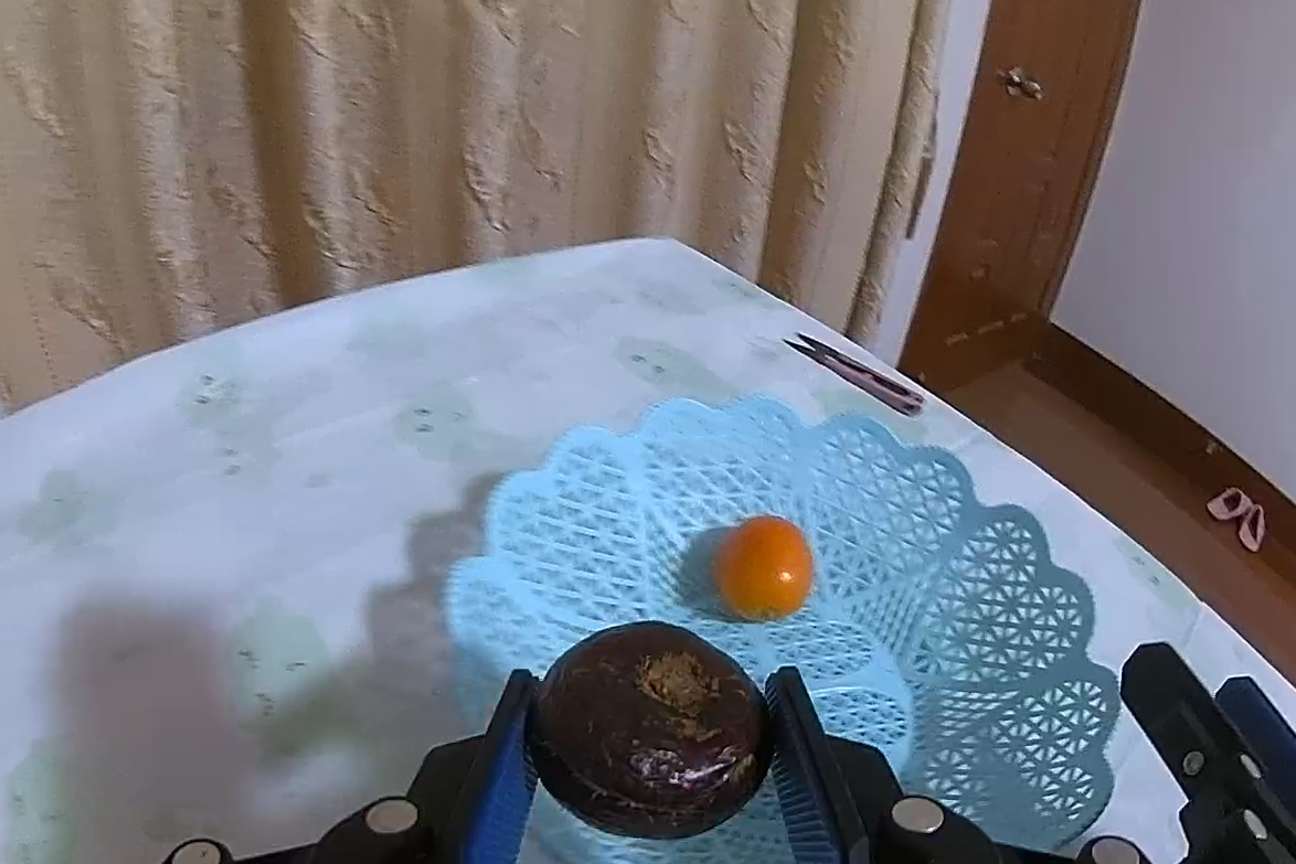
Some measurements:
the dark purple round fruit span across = 0.040 meters
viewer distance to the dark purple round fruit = 0.101 meters
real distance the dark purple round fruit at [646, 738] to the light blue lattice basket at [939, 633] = 0.188 meters
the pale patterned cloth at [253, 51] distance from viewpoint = 0.429 meters
